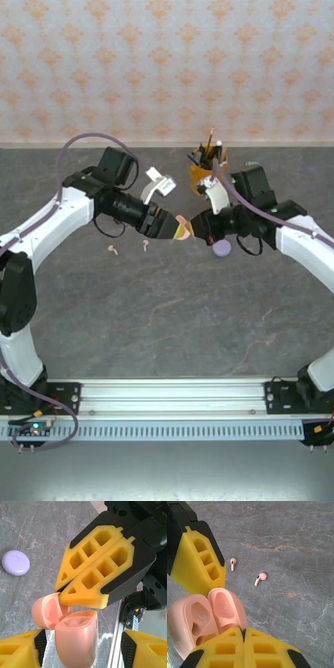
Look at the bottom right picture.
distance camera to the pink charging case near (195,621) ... 8.2 centimeters
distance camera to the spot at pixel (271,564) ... 30.2 centimeters
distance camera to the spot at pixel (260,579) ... 30.0 centimeters
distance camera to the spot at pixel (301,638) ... 23.5 centimeters
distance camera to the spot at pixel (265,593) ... 28.5 centimeters
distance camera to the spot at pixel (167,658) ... 32.0 centimeters
